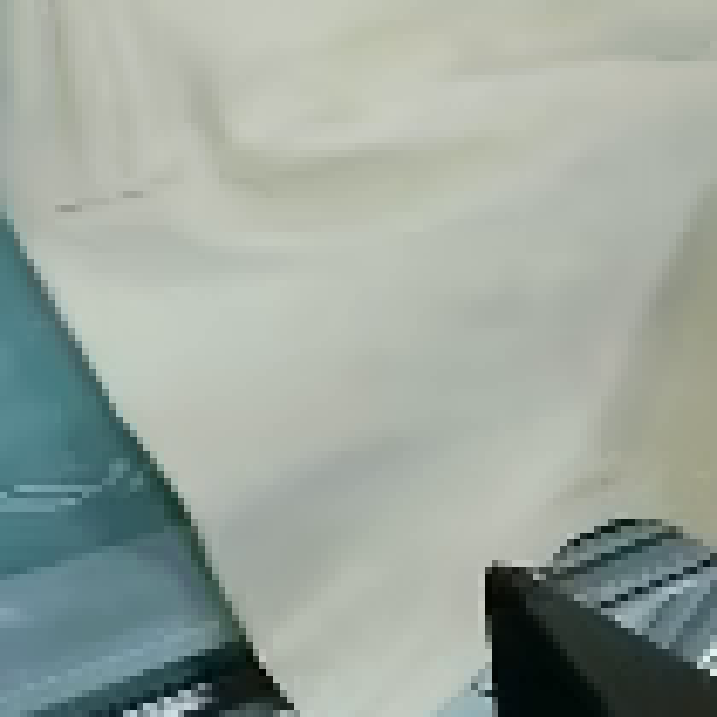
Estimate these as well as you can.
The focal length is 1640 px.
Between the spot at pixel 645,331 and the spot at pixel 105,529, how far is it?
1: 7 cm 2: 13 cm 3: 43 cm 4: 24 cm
2
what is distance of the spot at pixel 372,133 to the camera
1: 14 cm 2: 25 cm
2
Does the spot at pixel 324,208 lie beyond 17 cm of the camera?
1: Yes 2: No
1
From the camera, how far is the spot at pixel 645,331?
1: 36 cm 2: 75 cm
1
